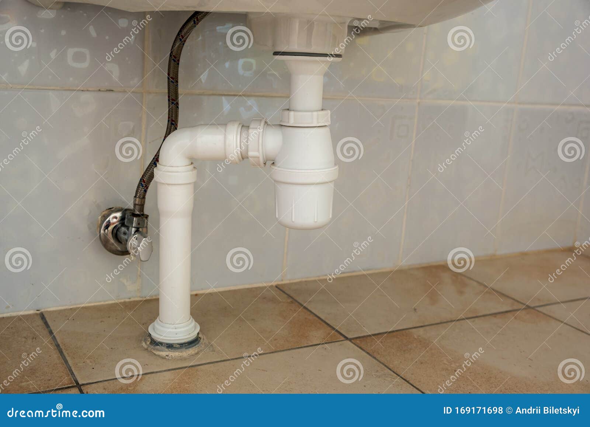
Prompt: Say the depth of the plastic pipe elbow at pixel [202, 144].
A. 27 cm
B. 67 cm
C. 104 cm
D. 43 cm
Response: C

Prompt: What's the camera depth reading for the black rubber gasket ring at pixel [307, 54]?
A. 220 cm
B. 100 cm
Response: B

Prompt: How far back from the lens is pixel [282, 151]?
A. 217 cm
B. 103 cm
Response: B

Prompt: Find the depth of the braided flexible hose at pixel [172, 104].
A. 1145 cm
B. 240 cm
C. 525 cm
D. 110 cm
Response: D

Prompt: Pixel [363, 206] and pixel [89, 319]: which one is nearer to the camera?
A. pixel [363, 206]
B. pixel [89, 319]
Response: B

Prompt: What's the range from the camera to the vertical drain pipe at pixel [175, 255]?
A. 54 cm
B. 410 cm
C. 106 cm
D. 209 cm
Response: C

Prompt: For this image, determine the depth of pixel [140, 45].
A. 222 cm
B. 57 cm
C. 437 cm
D. 112 cm
Response: D

